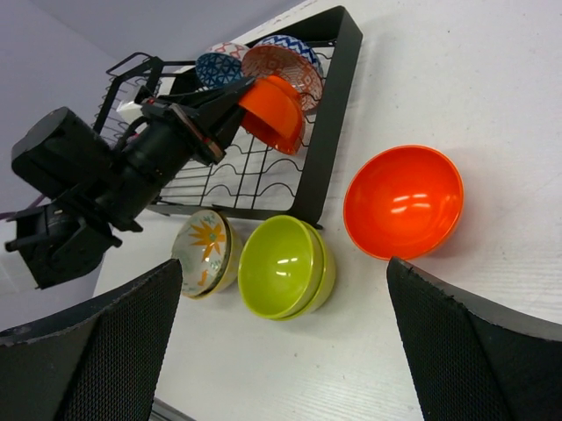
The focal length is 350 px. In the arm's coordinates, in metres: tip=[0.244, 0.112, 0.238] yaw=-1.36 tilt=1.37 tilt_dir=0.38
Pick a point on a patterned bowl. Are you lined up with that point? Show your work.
Patterned bowl: at (202, 245)
Going straight down, the gripper lands at: (447, 318)
Error right in the image: about -0.320 m
Error up in the image: about 0.133 m
Image right, in the arm's axes = (cos(yaw), sin(yaw)) = (cos(-1.36), sin(-1.36)) = (0.209, -0.978)
Image up, in the arm's axes = (-sin(yaw), cos(yaw)) = (0.978, 0.209)
Move = error right * image right + error up * image up = -0.320 * (0.209, -0.978) + 0.133 * (0.978, 0.209) = (0.063, 0.341) m
Goal = tip + move = (0.244, 0.112) + (0.063, 0.341) = (0.307, 0.453) m
Length of the move = sqrt(0.063^2 + 0.341^2) = 0.347 m
Lined up (within 0.02 m)? 0.347 >= 0.02, so no
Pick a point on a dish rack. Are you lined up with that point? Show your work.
Dish rack: at (258, 183)
Going straight down, the gripper lands at: (447, 318)
Error right in the image: about -0.219 m
Error up in the image: about 0.208 m
Image right, in the arm's axes = (cos(yaw), sin(yaw)) = (cos(-1.36), sin(-1.36)) = (0.209, -0.978)
Image up, in the arm's axes = (-sin(yaw), cos(yaw)) = (0.978, 0.209)
Move = error right * image right + error up * image up = -0.219 * (0.209, -0.978) + 0.208 * (0.978, 0.209) = (0.158, 0.258) m
Goal = tip + move = (0.244, 0.112) + (0.158, 0.258) = (0.402, 0.370) m
Length of the move = sqrt(0.158^2 + 0.258^2) = 0.303 m
Lined up (within 0.02 m)? 0.303 >= 0.02, so no
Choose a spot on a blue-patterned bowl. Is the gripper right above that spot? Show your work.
Blue-patterned bowl: at (284, 41)
Going straight down, the gripper lands at: (447, 318)
Error right in the image: about -0.096 m
Error up in the image: about 0.323 m
Image right, in the arm's axes = (cos(yaw), sin(yaw)) = (cos(-1.36), sin(-1.36)) = (0.209, -0.978)
Image up, in the arm's axes = (-sin(yaw), cos(yaw)) = (0.978, 0.209)
Move = error right * image right + error up * image up = -0.096 * (0.209, -0.978) + 0.323 * (0.978, 0.209) = (0.296, 0.161) m
Goal = tip + move = (0.244, 0.112) + (0.296, 0.161) = (0.540, 0.273) m
Length of the move = sqrt(0.296^2 + 0.161^2) = 0.337 m
Lined up (within 0.02 m)? 0.337 >= 0.02, so no
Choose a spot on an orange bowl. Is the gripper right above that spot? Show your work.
Orange bowl: at (402, 203)
Going straight down, the gripper lands at: (447, 318)
Error right in the image: about -0.014 m
Error up in the image: about 0.108 m
Image right, in the arm's axes = (cos(yaw), sin(yaw)) = (cos(-1.36), sin(-1.36)) = (0.209, -0.978)
Image up, in the arm's axes = (-sin(yaw), cos(yaw)) = (0.978, 0.209)
Move = error right * image right + error up * image up = -0.014 * (0.209, -0.978) + 0.108 * (0.978, 0.209) = (0.103, 0.036) m
Goal = tip + move = (0.244, 0.112) + (0.103, 0.036) = (0.347, 0.148) m
Length of the move = sqrt(0.103^2 + 0.036^2) = 0.109 m
Lined up (within 0.02 m)? 0.109 >= 0.02, so no
